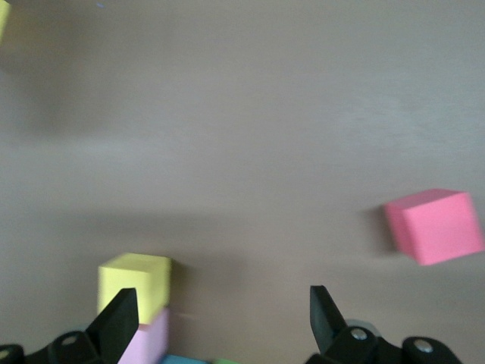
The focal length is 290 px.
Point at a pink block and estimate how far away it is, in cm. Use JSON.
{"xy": [148, 344], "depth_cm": 34.1}
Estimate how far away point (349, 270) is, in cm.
35.9
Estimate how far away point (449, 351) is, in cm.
9.4
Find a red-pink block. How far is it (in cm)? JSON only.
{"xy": [435, 225], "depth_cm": 28.8}
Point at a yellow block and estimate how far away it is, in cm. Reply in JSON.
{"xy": [144, 272], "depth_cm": 33.4}
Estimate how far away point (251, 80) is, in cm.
36.8
